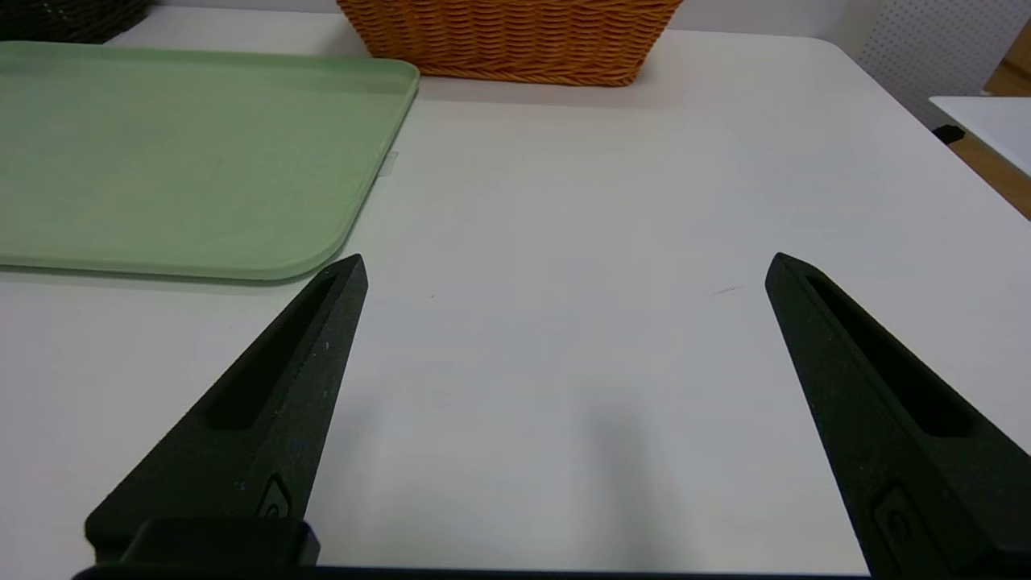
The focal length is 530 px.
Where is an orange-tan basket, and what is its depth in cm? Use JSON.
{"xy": [532, 41], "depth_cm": 41.8}
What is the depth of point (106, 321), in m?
0.227
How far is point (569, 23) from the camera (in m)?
0.403
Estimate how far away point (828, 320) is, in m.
0.100
